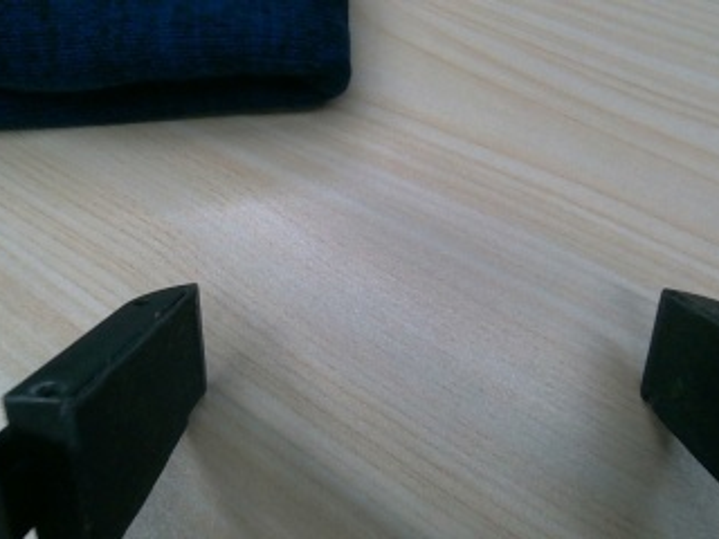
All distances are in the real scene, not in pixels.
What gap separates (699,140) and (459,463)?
4.26 inches

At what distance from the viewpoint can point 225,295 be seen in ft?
0.368

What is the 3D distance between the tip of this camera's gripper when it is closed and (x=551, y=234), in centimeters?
3.8

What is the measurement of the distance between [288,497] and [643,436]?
71 millimetres

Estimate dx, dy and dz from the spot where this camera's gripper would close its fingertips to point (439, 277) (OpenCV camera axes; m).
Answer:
(0.006, -0.005, 0.000)

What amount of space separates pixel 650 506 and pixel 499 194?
7.4 centimetres

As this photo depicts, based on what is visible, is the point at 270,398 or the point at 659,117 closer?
the point at 270,398

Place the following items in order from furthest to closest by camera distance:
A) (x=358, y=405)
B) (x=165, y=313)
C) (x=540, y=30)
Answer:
(x=540, y=30)
(x=358, y=405)
(x=165, y=313)

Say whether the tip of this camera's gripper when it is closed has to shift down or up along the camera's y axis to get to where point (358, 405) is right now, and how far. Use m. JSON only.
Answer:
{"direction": "down", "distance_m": 0.021}

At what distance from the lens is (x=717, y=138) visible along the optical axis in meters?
0.129

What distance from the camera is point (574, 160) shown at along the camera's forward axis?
0.415 feet

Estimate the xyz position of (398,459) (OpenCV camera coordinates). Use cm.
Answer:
(0.8, 3.7, 9.5)

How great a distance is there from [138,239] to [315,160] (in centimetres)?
4.8

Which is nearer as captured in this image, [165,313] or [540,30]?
[165,313]

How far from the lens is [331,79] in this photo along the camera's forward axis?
13.1cm

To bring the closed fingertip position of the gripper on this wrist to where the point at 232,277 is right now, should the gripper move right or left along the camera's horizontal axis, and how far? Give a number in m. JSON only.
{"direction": "left", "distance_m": 0.042}

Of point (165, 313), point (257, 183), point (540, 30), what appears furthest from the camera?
point (540, 30)

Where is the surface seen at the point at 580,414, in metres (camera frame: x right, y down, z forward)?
(0.045, 0.030, 0.098)

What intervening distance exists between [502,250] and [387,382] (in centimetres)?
4.2

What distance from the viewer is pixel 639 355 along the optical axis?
0.337 ft

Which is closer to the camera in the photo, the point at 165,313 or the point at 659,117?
the point at 165,313

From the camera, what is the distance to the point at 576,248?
0.115 metres

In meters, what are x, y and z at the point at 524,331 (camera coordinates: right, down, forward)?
(0.036, 0.014, 0.106)

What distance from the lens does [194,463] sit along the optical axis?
96mm

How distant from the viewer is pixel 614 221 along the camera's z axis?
4.64 inches

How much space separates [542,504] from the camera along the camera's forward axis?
0.298ft

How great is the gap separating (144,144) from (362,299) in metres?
0.074
